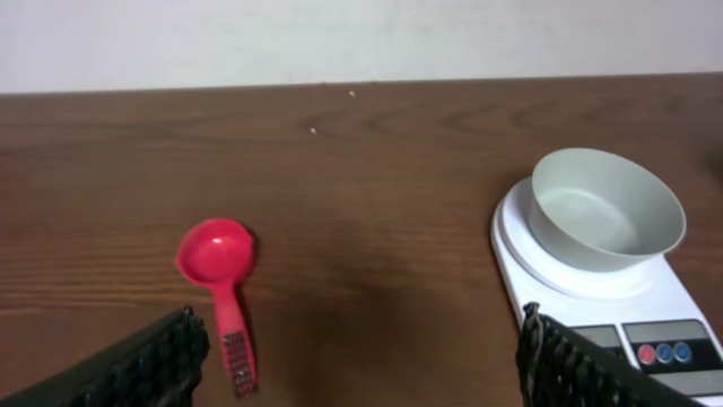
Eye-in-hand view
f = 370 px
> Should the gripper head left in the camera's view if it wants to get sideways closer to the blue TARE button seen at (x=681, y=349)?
no
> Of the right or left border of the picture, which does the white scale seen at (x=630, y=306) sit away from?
left
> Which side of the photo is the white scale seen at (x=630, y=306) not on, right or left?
left
